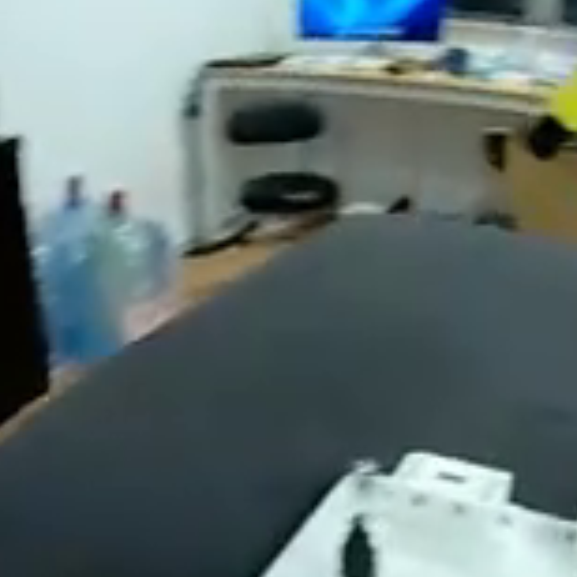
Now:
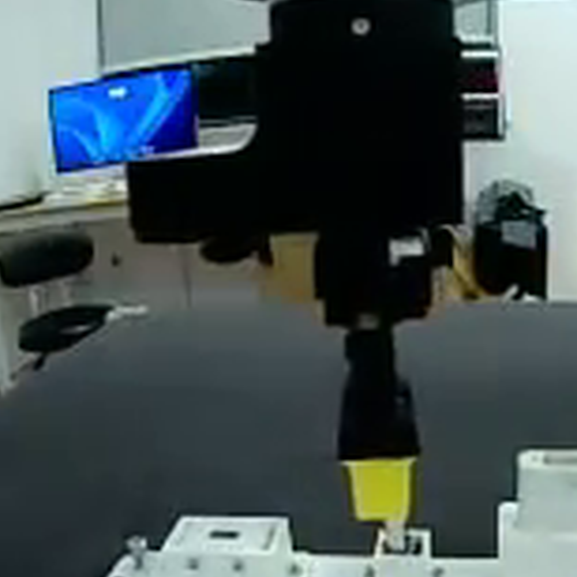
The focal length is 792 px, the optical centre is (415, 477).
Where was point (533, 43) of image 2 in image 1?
out of view
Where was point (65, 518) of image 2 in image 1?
[295, 422]
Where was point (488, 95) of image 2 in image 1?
out of view
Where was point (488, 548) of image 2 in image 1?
out of view
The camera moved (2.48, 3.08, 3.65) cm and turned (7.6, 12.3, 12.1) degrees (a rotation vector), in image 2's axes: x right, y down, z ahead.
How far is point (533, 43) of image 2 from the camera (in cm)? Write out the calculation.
Match in image 1: out of view, so can't triangulate
Estimated depth ≈ 272.1 cm
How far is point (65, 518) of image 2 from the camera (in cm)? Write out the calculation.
Match in image 1: (295, 422)
Lens distortion: too large to triangulate
Estimated depth ≈ 40.6 cm
